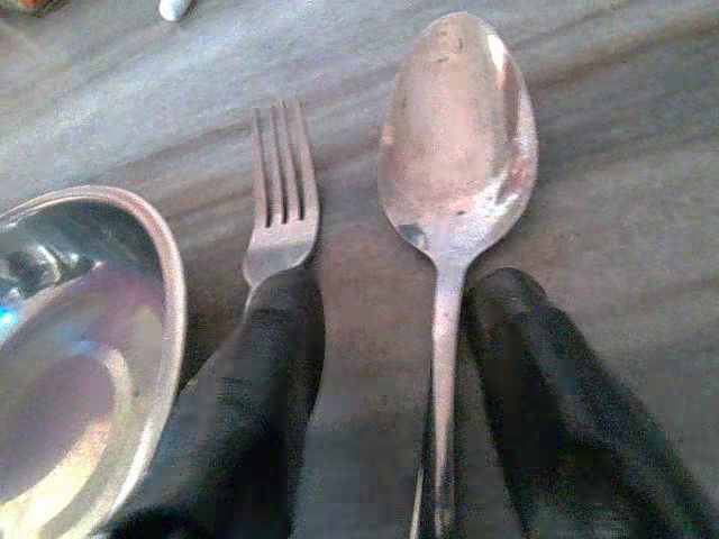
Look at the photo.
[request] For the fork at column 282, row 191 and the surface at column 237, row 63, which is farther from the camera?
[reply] The surface at column 237, row 63
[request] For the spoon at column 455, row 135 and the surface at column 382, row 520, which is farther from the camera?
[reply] The spoon at column 455, row 135
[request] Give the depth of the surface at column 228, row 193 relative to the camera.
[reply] 14.9 centimetres
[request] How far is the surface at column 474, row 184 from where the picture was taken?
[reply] 11.4 centimetres
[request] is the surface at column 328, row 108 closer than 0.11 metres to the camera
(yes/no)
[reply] No
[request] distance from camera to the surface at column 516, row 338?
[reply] 8.4 centimetres
